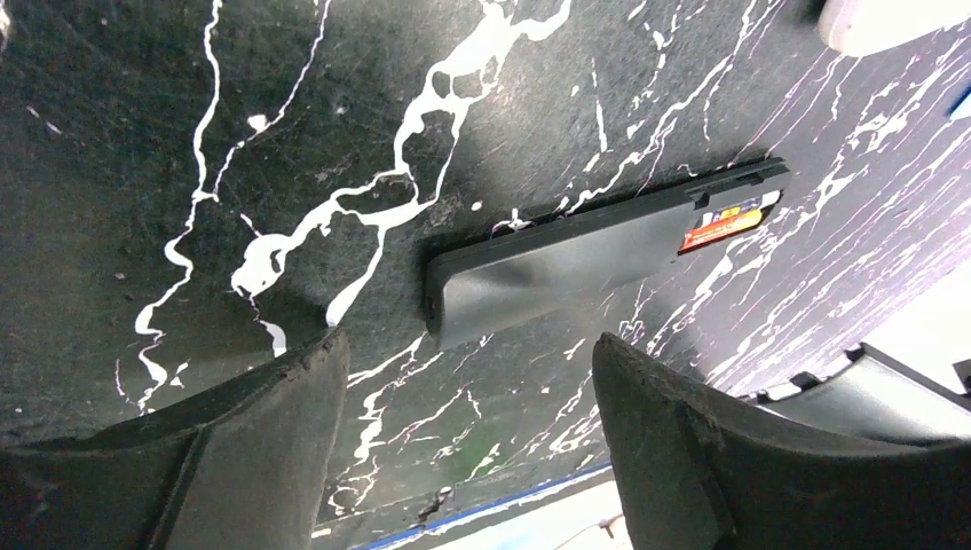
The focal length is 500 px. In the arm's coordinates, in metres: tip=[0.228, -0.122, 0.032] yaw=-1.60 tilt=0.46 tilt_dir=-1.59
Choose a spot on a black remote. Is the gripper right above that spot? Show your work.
Black remote: at (573, 258)
Where the gripper would land: (459, 322)
Gap right in the image ~ 0.041 m
Gap up in the image ~ 0.010 m
Image right, in the arm's axes = (cos(yaw), sin(yaw)) = (cos(-1.60), sin(-1.60)) = (-0.029, -1.000)
Image up, in the arm's axes = (-sin(yaw), cos(yaw)) = (1.000, -0.029)
Move = gap right * image right + gap up * image up = 0.041 * (-0.029, -1.000) + 0.010 * (1.000, -0.029) = (0.009, -0.041) m
Target = tip + move = (0.228, -0.122) + (0.009, -0.041) = (0.237, -0.163) m
Length of the move = sqrt(0.009**2 + (-0.041)**2) = 0.042 m
Lined up (within 0.02 m)? 0.042 >= 0.02, so no
